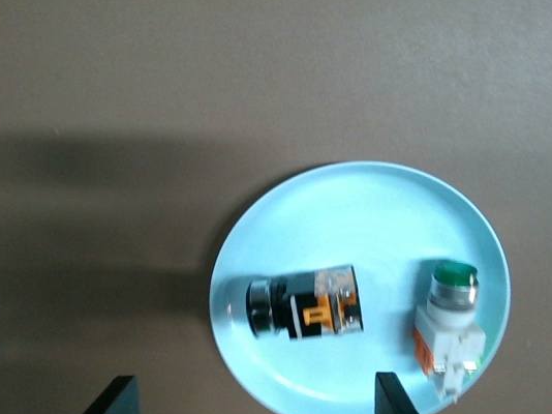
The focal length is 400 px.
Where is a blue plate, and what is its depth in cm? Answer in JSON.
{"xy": [386, 218], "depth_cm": 24.5}
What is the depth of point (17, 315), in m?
0.274
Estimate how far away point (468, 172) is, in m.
0.238
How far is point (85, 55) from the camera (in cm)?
22.4
